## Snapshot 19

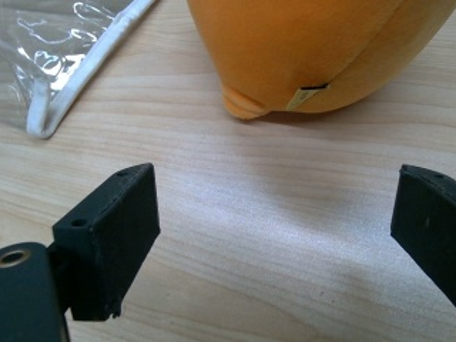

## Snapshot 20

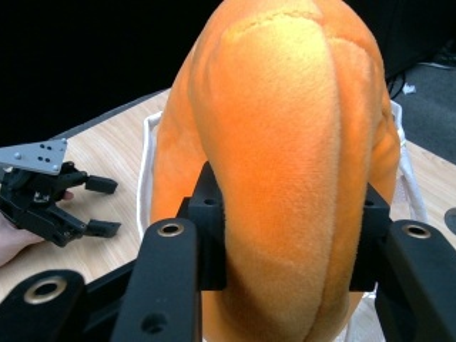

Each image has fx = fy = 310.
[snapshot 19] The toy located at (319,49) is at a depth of 99 millimetres.
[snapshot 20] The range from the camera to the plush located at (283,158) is 61 millimetres.
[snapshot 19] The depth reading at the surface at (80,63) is 193 millimetres.
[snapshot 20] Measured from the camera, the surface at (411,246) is 64 millimetres away.
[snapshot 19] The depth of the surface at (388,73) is 113 millimetres.
